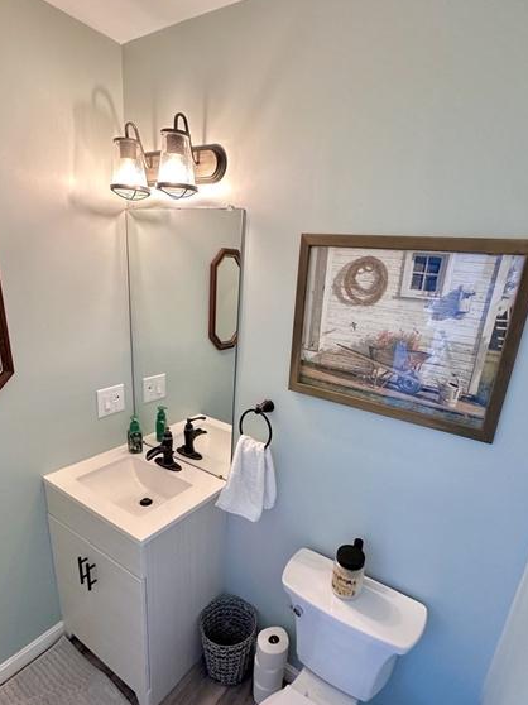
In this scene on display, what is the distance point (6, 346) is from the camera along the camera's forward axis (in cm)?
137

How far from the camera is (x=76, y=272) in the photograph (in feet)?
5.12

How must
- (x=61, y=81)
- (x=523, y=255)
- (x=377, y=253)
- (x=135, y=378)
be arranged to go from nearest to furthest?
(x=523, y=255) → (x=377, y=253) → (x=61, y=81) → (x=135, y=378)

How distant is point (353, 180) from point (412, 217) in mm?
212

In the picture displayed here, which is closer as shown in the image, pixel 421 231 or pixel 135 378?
pixel 421 231

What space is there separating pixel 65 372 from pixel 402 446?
131cm

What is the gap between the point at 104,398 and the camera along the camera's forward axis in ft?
5.67

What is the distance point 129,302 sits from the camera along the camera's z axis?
5.85 ft

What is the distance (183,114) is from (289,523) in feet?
5.10

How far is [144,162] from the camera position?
5.08ft

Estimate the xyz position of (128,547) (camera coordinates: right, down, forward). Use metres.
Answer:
(-0.47, 0.68, 1.27)

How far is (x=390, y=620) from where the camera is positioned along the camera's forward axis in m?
1.10

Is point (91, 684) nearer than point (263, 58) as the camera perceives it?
No

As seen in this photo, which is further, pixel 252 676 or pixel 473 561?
pixel 252 676

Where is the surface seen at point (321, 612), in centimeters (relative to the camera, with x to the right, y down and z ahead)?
(18, 83, 114)

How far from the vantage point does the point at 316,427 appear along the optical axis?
4.34ft

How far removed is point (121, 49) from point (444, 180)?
1343mm

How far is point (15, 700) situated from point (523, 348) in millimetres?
2242

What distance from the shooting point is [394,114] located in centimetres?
109

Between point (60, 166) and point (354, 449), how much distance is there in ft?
4.69

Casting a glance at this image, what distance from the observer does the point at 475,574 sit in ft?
3.53

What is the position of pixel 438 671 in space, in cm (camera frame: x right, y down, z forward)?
(59, 107, 117)

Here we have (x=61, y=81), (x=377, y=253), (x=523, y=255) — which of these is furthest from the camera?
(x=61, y=81)
